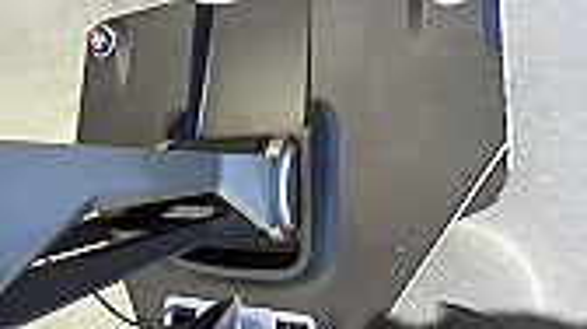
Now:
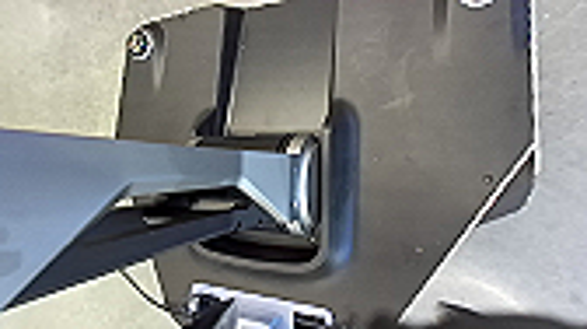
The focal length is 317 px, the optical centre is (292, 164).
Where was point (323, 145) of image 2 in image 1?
[302, 146]
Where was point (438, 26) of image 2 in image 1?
[414, 24]
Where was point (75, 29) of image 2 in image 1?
[28, 25]
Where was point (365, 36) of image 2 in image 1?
[341, 34]
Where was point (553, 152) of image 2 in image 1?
[524, 148]
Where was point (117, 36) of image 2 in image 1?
[74, 33]
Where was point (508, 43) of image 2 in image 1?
[481, 42]
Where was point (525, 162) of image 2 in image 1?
[500, 158]
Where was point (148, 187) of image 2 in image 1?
[116, 199]
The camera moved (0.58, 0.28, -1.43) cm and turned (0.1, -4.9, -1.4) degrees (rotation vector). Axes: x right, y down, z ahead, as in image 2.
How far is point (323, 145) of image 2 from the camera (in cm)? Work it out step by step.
Same point in image 1: (302, 146)
Lens distortion: small
With the camera's turn undone = (302, 146) rotated by (-0.1, 4.9, 1.4) degrees = (330, 147)
Disparity in x = 330 - 323 = 7 px, too small to triangulate
Depth by eye ≈ 37.3 cm
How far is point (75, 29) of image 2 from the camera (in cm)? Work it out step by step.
Same point in image 1: (28, 25)
Lens distortion: small
With the camera's turn undone = (28, 25) rotated by (-0.1, 4.9, 1.4) degrees = (74, 29)
Disparity in x = 74 - 75 = -1 px, too small to triangulate
Depth by eye ≈ 104.5 cm
